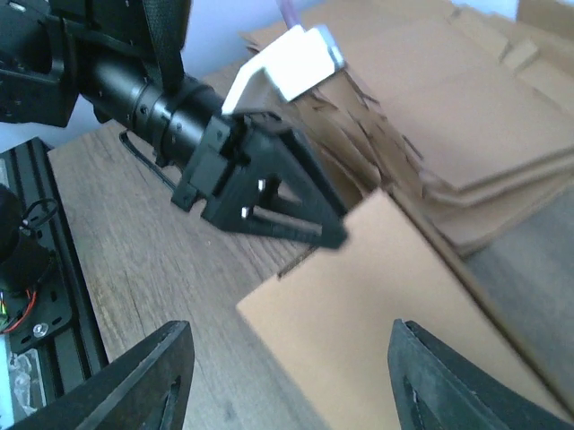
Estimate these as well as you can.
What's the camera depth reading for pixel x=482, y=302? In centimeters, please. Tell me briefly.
In camera coordinates, pixel x=482, y=302 has a depth of 22.3 centimeters.
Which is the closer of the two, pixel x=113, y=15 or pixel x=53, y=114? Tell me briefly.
Of pixel x=113, y=15 and pixel x=53, y=114, nearest the camera position is pixel x=113, y=15.
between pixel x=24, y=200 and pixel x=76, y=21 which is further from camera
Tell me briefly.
Seen from the camera, of pixel x=24, y=200 and pixel x=76, y=21 the further one is pixel x=24, y=200.
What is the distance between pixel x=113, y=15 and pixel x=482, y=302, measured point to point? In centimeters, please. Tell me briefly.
Taking depth into account, pixel x=113, y=15 and pixel x=482, y=302 are 27.8 centimeters apart.
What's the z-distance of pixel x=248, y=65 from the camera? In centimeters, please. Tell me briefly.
Pixel x=248, y=65 lies at roughly 20.2 centimeters from the camera.
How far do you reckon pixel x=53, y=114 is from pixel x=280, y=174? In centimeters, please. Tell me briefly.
The distance separating pixel x=53, y=114 and pixel x=280, y=174 is roughly 15.1 centimeters.
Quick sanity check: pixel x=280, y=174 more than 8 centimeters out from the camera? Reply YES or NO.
YES
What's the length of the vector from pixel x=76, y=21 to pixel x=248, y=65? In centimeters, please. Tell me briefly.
Pixel x=76, y=21 and pixel x=248, y=65 sit about 10.0 centimeters from each other.
